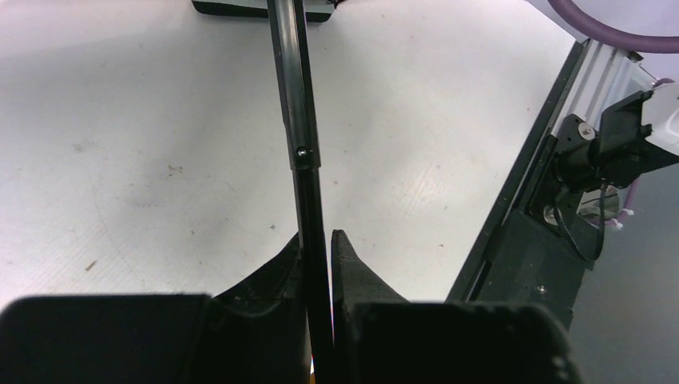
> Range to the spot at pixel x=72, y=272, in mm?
340 mm
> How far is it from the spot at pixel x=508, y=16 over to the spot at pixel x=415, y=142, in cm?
30.8 cm
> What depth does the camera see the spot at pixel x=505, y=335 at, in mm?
31 mm
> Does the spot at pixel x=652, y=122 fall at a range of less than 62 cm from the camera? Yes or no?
Yes
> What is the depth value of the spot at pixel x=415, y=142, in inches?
18.4 in
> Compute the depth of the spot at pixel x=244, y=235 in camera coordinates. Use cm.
38.8 cm
